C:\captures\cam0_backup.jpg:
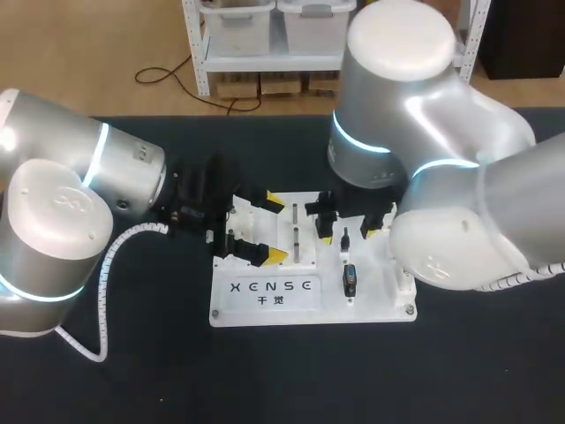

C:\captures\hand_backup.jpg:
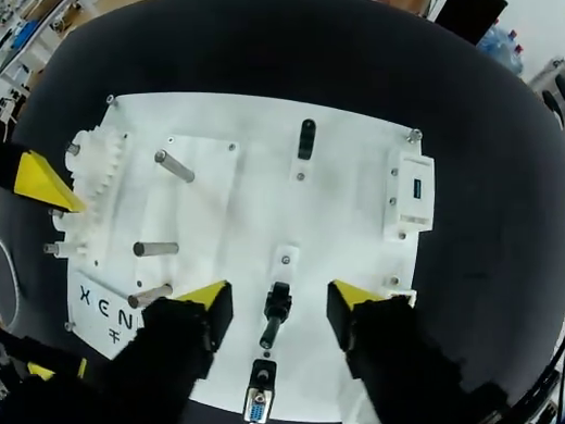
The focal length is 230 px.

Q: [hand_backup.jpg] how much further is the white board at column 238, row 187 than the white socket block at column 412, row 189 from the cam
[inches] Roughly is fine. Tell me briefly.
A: 1 in, approximately.
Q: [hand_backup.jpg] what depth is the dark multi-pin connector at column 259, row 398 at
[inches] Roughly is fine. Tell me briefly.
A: Estimated at 4 in.
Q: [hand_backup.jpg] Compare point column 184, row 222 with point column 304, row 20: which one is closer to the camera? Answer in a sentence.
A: Point column 184, row 222 is closest.
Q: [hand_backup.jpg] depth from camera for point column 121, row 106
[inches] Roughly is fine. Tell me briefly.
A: Looks like 7 in.
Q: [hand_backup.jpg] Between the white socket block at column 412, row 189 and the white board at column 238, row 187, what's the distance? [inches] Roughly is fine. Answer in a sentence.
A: I get 4 in.
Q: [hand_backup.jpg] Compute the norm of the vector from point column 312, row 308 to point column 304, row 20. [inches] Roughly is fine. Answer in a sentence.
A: It's about 11 in.
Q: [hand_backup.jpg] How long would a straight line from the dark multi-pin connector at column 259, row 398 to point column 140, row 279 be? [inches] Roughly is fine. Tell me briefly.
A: About 5 in, straight-line.
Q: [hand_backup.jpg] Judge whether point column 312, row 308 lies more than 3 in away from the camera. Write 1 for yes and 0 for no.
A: 1
